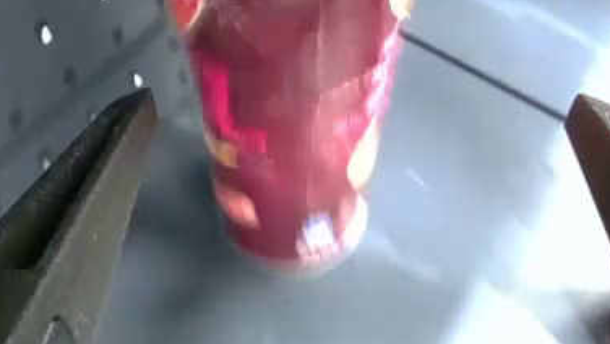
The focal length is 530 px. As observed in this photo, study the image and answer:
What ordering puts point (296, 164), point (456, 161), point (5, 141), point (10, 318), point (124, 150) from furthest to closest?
point (456, 161) > point (5, 141) > point (296, 164) > point (124, 150) > point (10, 318)

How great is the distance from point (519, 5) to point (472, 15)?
0.108 feet

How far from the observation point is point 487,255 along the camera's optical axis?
0.787 feet

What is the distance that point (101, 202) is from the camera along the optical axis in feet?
0.31

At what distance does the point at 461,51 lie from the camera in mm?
301

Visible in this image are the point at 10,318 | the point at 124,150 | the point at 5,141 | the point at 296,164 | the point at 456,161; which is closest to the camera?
the point at 10,318

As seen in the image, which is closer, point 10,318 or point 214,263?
point 10,318

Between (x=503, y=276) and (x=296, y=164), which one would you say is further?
(x=503, y=276)

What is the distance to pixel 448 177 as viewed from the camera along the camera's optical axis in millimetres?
259

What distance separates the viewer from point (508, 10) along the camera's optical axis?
320mm

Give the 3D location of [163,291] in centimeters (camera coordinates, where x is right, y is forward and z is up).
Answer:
(-5.8, 22.7, -4.9)

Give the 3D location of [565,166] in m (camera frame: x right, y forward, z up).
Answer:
(0.130, 0.265, 0.003)

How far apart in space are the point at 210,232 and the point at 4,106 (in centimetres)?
9.5

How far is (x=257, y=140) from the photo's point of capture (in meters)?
0.14

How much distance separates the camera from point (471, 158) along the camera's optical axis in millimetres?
265

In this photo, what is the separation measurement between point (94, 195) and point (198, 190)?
159 millimetres

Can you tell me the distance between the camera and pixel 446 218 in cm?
24.8

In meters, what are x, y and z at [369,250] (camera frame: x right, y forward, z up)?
(0.028, 0.238, -0.034)

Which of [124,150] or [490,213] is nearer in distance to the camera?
[124,150]

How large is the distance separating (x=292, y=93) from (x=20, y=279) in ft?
0.23

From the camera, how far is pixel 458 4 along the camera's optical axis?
1.051 feet
